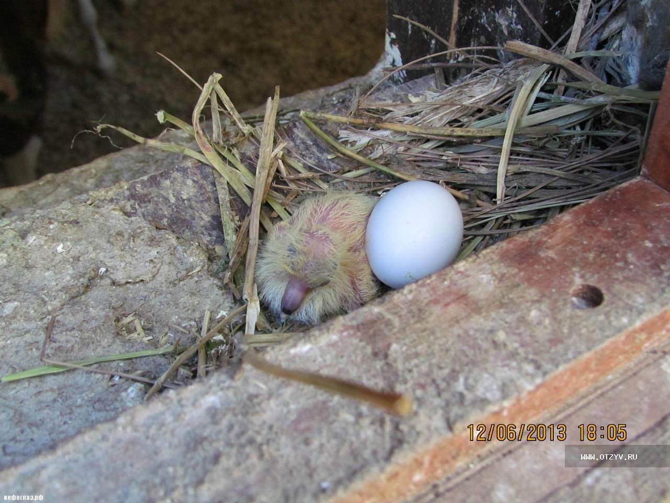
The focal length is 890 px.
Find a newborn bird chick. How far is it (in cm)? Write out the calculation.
Position in the image: (317, 260)
Endpoints: (281, 318), (359, 195)
Apparent size = sqrt((359 - 281)^2 + (318 - 195)^2) = 146 px
Real size ≈ 4.6 cm
Distance = focal length * real size / apparent size = 890 * 4.6 / 146 = 28.0 cm
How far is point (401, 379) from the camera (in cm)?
20.9
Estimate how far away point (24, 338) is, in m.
0.26
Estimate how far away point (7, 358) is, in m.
0.26
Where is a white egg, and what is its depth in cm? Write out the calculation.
Position in the image: (413, 232)
Endpoints: (378, 277), (445, 189)
Apparent size = sqrt((445 - 378)^2 + (277 - 189)^2) = 111 px
Real size ≈ 3.3 cm
Distance = focal length * real size / apparent size = 890 * 3.3 / 111 = 26.5 cm
